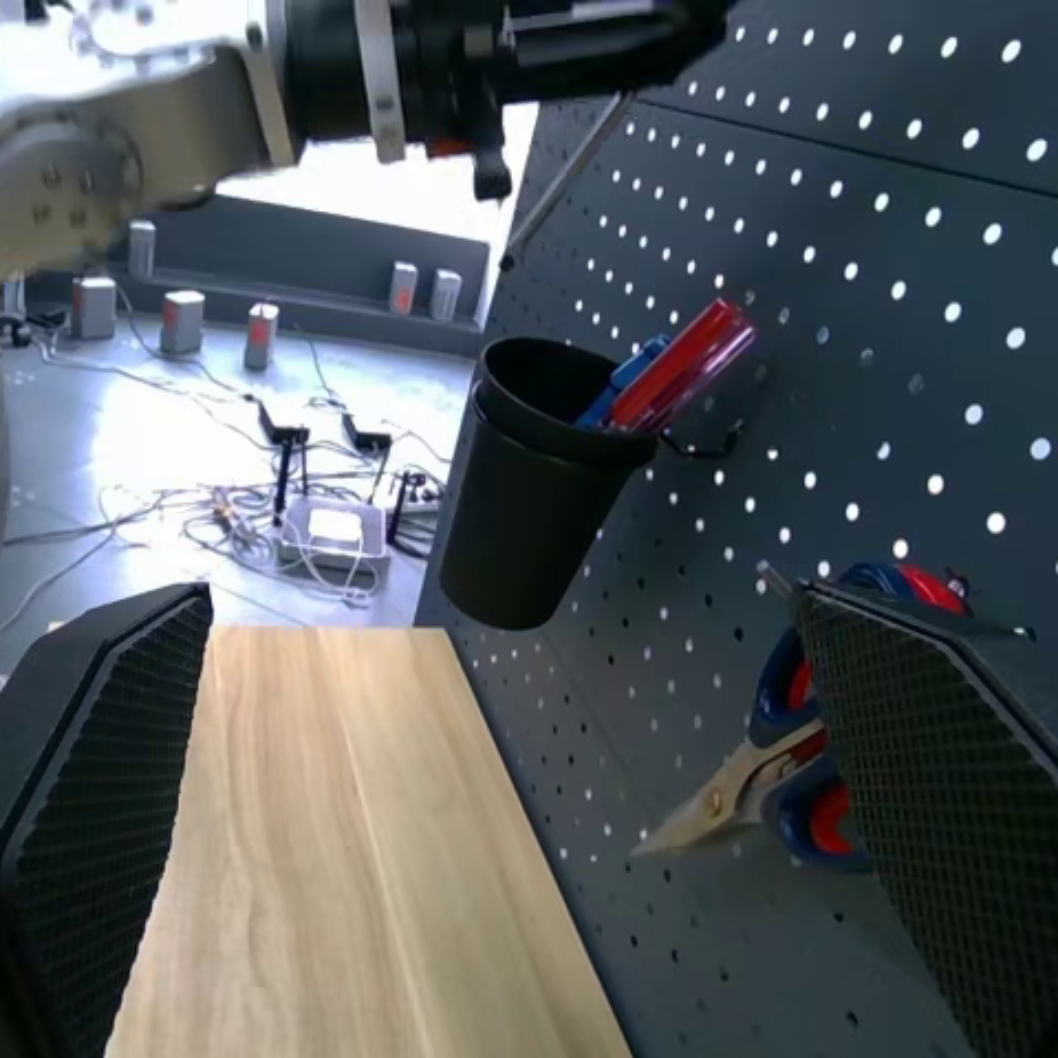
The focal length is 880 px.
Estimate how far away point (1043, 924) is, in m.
0.06
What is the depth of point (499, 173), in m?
0.28
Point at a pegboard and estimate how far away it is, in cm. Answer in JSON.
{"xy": [926, 276], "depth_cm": 26.1}
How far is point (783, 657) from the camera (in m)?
0.27
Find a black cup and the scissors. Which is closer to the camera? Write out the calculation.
Black cup: pixel (541, 483), depth ~ 34.1 cm
Scissors: pixel (781, 781), depth ~ 25.9 cm
Depths: 25.9 < 34.1
Answer: scissors
